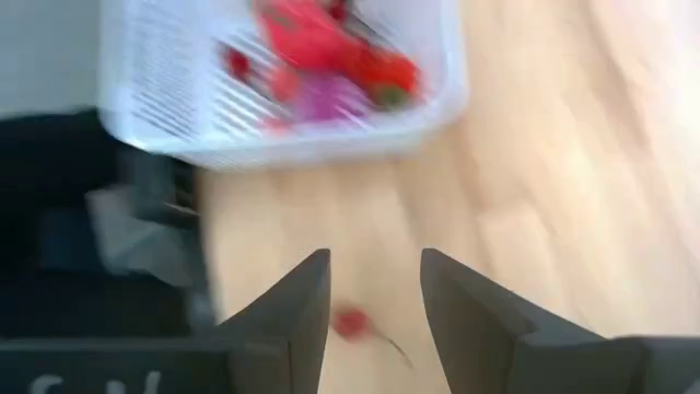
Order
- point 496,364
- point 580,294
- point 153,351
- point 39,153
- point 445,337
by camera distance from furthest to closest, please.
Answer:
point 39,153
point 580,294
point 445,337
point 496,364
point 153,351

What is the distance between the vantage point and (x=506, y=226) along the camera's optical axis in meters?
0.258

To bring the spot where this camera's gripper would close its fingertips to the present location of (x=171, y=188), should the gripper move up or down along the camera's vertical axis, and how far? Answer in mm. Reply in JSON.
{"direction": "up", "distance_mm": 26}

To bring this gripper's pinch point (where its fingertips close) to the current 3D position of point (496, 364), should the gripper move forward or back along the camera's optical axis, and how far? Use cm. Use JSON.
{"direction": "back", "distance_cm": 4.5}

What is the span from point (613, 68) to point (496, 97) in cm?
9.3

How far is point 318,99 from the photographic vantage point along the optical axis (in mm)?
248

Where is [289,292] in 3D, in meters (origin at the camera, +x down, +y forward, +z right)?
(0.020, 0.074, -0.012)

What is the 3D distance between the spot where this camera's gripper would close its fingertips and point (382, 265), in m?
0.156

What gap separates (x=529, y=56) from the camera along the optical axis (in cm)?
28.1

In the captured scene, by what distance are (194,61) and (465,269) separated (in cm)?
28.9

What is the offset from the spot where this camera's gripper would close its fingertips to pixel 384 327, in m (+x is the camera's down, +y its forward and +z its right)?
(0.073, 0.144, 0.017)

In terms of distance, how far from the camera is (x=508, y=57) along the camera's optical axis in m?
0.283

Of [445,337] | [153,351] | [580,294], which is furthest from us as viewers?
[580,294]

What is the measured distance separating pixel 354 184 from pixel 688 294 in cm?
24.1

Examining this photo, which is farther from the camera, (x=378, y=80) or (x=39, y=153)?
(x=39, y=153)

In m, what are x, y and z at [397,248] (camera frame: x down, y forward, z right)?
(0.036, 0.263, 0.038)

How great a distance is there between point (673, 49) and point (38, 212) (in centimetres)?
83.8

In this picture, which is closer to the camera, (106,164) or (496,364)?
(496,364)

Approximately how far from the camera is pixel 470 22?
0.958ft

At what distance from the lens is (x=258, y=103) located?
11.52 inches

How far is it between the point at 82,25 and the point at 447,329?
1.722m

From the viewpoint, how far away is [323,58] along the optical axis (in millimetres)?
256

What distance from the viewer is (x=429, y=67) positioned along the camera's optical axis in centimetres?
28.4

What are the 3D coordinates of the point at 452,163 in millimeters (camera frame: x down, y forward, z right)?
(-28, 271, 81)

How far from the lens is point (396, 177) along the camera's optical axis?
273mm

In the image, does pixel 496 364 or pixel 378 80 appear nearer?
pixel 496 364

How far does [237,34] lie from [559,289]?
0.327 m
